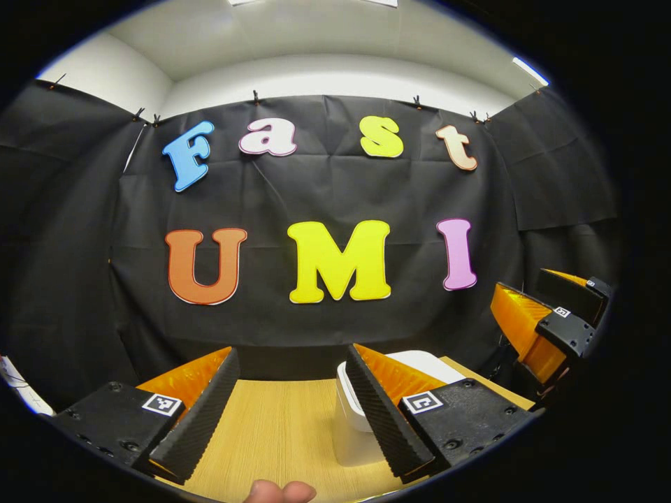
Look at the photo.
In this picture, how far from the camera is the surface at <117, 346>? A rough figure will do. Reply in plain English.

Roughly 17 inches from the viewpoint.

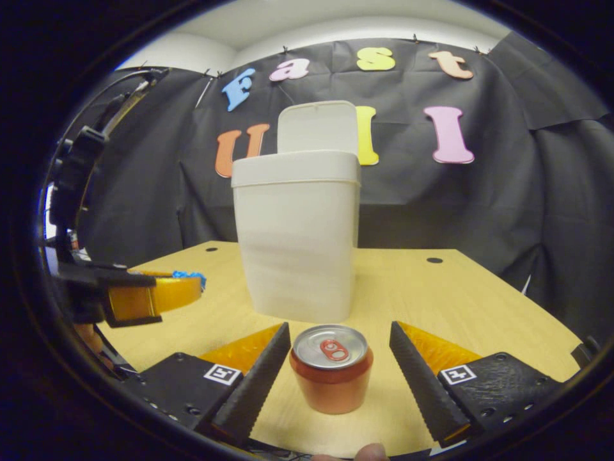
In this picture, how far from the camera is the pop can at <331, 368>? A rough figure will do. Reply in plain English.

Roughly 4 inches from the viewpoint.

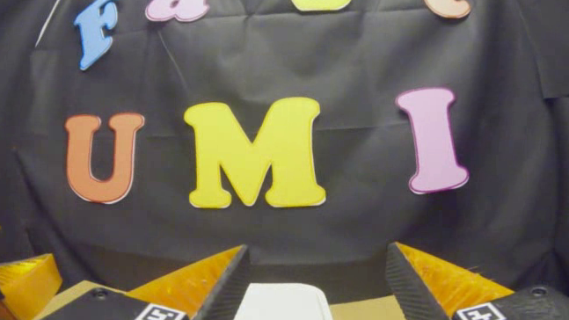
In this picture, how far from the camera is the surface at <129, 201>? A rough figure will do. Reply in plain English.

Roughly 28 inches from the viewpoint.

